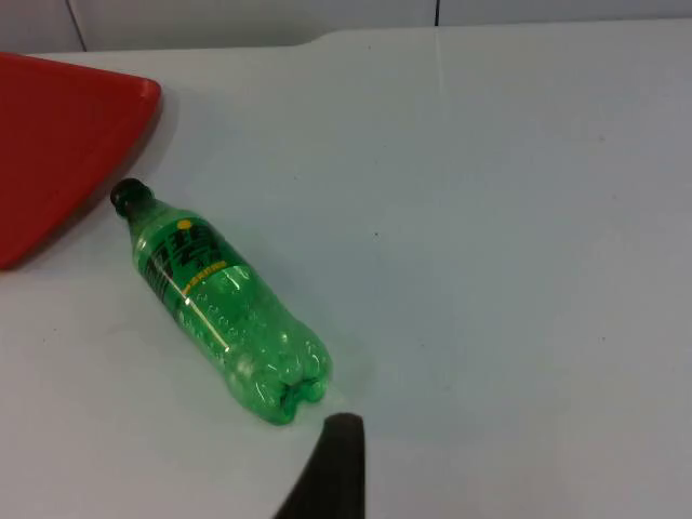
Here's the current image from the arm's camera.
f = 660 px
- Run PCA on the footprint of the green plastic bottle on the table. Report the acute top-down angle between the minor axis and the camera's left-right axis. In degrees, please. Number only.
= 39
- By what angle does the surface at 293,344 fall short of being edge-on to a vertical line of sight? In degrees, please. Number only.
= 73
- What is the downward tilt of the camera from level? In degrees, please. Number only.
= 49
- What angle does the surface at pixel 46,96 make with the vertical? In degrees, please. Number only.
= 88
